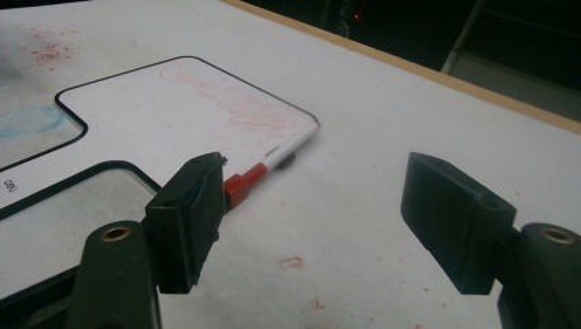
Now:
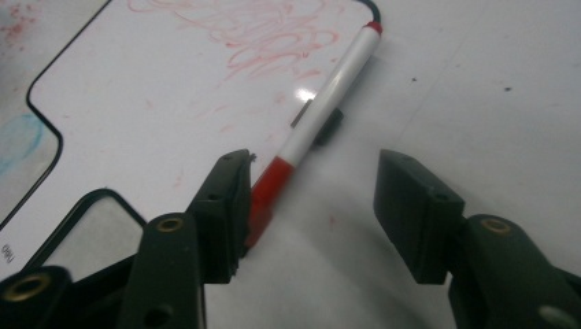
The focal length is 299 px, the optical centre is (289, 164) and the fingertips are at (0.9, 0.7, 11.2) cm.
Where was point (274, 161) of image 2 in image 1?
[258, 164]
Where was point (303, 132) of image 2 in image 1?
[273, 158]
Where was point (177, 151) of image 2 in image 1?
[187, 152]
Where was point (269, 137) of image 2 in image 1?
[251, 158]
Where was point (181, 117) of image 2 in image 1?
[193, 137]
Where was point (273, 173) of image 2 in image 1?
[257, 168]
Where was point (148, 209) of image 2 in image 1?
[159, 178]
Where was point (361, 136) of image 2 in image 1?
[302, 171]
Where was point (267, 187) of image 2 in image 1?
[253, 174]
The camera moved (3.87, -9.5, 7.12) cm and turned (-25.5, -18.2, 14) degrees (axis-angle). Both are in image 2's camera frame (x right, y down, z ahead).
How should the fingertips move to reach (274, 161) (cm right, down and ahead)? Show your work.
In image 1: (258, 164)
Lens distortion: small
Without the rotation = (258, 164) rotated by (25.5, 18.2, -14) degrees = (340, 16)
Disparity in y = 16 - 161 = -145 px
Pixels from centre = 16 - 164 = -148 px
Depth = (focal length · move down - pixels from centre · move ahead) / disparity = (299 · (-9.5) - (-148) · 7.12) / (-145) = (-2840.5 - (-1053.76)) / (-145) = -1786.74 / (-145) = 12.3 cm
Right of the camera = (x - centre x) · depth / focal length = (274 - 289) · 12.3 / 299 = -0.6 cm
Down from the camera = (y - centre y) · depth / focal length = (161 - 164) · 12.3 / 299 = -0.1 cm
Offset = (right, down, depth) - fingertips = (-0.6, -0.1, 12.3) - (0.9, 0.7, 11.2) = (-1.5, -0.8, 1.1) cm
Would closing now pinch that exact spot? maybe
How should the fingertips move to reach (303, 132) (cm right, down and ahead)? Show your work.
In image 1: (273, 158)
Lens distortion: small
Without the rotation = (273, 158) rotated by (25.5, 18.2, -14) degrees = (355, 3)
Disparity in y = 3 - 132 = -129 px
Pixels from centre = 3 - 164 = -161 px
Depth = (focal length · move down - pixels from centre · move ahead) / disparity = (299 · (-9.5) - (-161) · 7.12) / (-129) = (-2840.5 - (-1146.32)) / (-129) = -1694.18 / (-129) = 13.1 cm
Right of the camera = (x - centre x) · depth / focal length = (303 - 289) · 13.1 / 299 = 0.6 cm
Down from the camera = (y - centre y) · depth / focal length = (132 - 164) · 13.1 / 299 = -1.4 cm
Offset = (right, down, depth) - fingertips = (0.6, -1.4, 13.1) - (0.9, 0.7, 11.2) = (-0.3, -2.1, 1.9) cm
Would closing now pinch that exact spot? no
